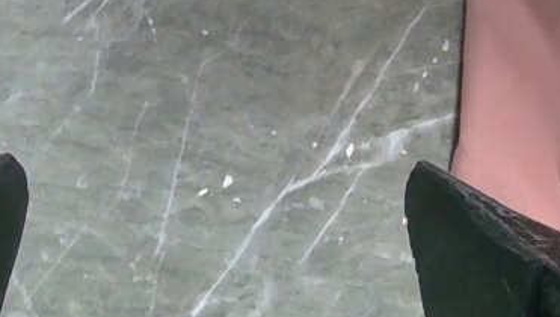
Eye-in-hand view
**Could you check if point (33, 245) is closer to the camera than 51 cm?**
Yes.

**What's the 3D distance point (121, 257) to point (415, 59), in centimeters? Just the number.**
18.4

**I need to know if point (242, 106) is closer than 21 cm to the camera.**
No.

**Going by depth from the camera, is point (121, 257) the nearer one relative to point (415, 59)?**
Yes.

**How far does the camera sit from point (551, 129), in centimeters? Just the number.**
36.1

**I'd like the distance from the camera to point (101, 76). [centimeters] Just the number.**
28.9

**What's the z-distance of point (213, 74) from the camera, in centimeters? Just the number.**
30.9

